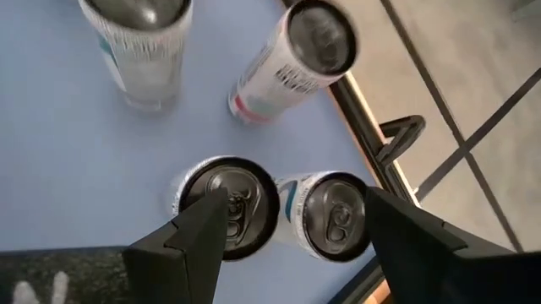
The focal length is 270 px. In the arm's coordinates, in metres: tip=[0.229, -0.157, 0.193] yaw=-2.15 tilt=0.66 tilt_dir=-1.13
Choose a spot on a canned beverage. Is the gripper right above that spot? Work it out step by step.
Canned beverage: pixel (307, 56)
Spot straight below the gripper: (264, 201)
Error right in the image ≈ 0.028 m
Error up in the image ≈ 0.091 m
Image right, in the arm's axes = (cos(yaw), sin(yaw)) = (cos(-2.15), sin(-2.15)) = (-0.547, -0.837)
Image up, in the arm's axes = (-sin(yaw), cos(yaw)) = (0.837, -0.547)
Move = error right × image right + error up × image up = 0.028 × (-0.547, -0.837) + 0.091 × (0.837, -0.547) = (0.061, -0.073) m
New position = tip + move = (0.229, -0.157) + (0.061, -0.073) = (0.290, -0.230) m
Distance to move = √(0.061² + (-0.073)²) = 0.095 m
Lined up (within 0.02 m)? 0.095 ≥ 0.02, so no
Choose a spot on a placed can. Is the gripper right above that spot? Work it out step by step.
Placed can: pixel (141, 26)
Spot straight below the gripper: (264, 201)
Error right in the image ≈ -0.069 m
Error up in the image ≈ 0.090 m
Image right, in the arm's axes = (cos(yaw), sin(yaw)) = (cos(-2.15), sin(-2.15)) = (-0.547, -0.837)
Image up, in the arm's axes = (-sin(yaw), cos(yaw)) = (0.837, -0.547)
Move = error right × image right + error up × image up = -0.069 × (-0.547, -0.837) + 0.090 × (0.837, -0.547) = (0.113, 0.009) m
New position = tip + move = (0.229, -0.157) + (0.113, 0.009) = (0.342, -0.148) m
Distance to move = √(0.113² + 0.009²) = 0.113 m
Lined up (within 0.02 m)? 0.113 ≥ 0.02, so no
